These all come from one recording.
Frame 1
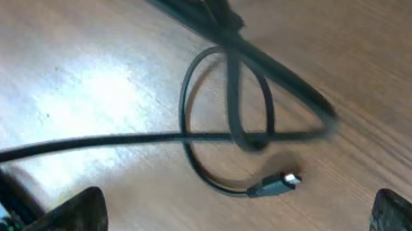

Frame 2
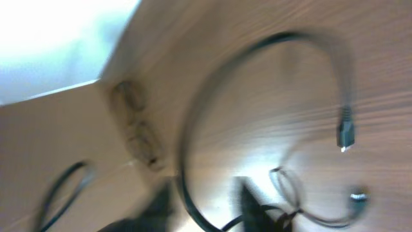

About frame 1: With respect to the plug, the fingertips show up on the left side of the frame.
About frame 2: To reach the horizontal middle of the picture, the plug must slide left.
